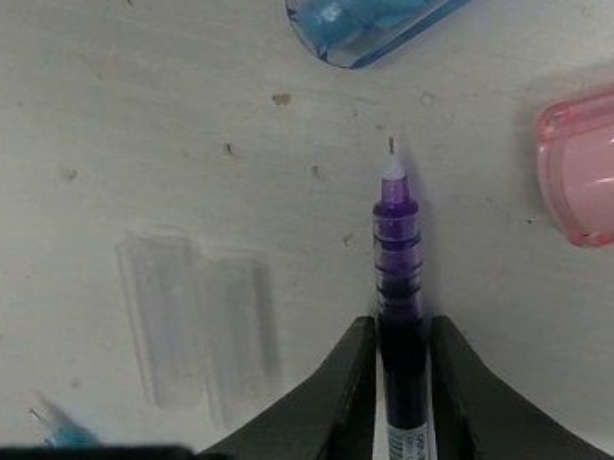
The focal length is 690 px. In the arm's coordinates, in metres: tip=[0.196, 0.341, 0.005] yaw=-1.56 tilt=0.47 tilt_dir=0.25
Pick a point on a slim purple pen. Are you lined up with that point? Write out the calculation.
Slim purple pen: at (394, 212)
Where the gripper would land: (404, 319)
Offset right in the picture ≈ -0.002 m
Offset up in the picture ≈ 0.027 m
Picture right, in the arm's axes = (cos(yaw), sin(yaw)) = (cos(-1.56), sin(-1.56)) = (0.011, -1.000)
Picture up, in the arm's axes = (-sin(yaw), cos(yaw)) = (1.000, 0.011)
Move = offset right × picture right + offset up × picture up = -0.002 × (0.011, -1.000) + 0.027 × (1.000, 0.011) = (0.027, 0.002) m
New position = tip + move = (0.196, 0.341) + (0.027, 0.002) = (0.223, 0.343) m
Distance to move = √(0.027² + 0.002²) = 0.027 m
Lined up (within 0.02 m)? 0.027 ≥ 0.02, so no
